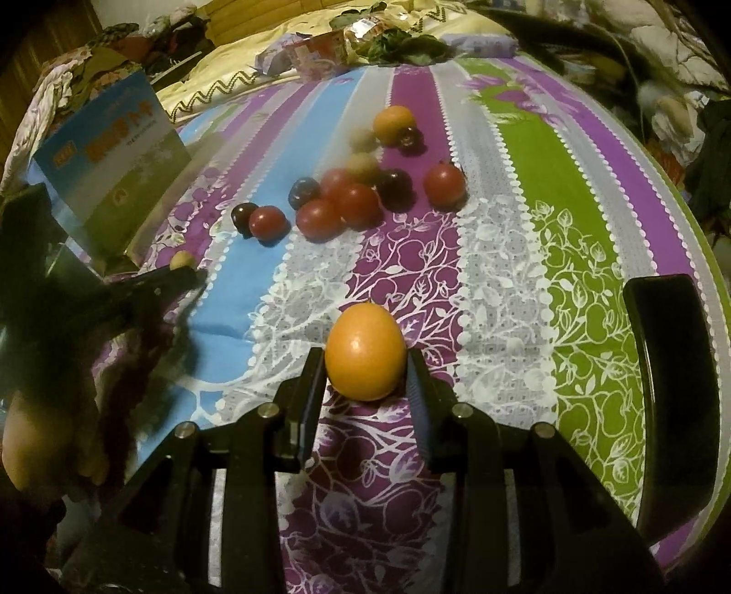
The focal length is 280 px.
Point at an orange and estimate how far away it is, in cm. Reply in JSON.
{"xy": [366, 347], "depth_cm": 10.7}
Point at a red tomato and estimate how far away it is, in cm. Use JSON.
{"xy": [445, 184], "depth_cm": 16.4}
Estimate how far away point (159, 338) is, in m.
0.18
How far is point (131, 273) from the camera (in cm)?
22.7
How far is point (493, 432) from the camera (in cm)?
6.5
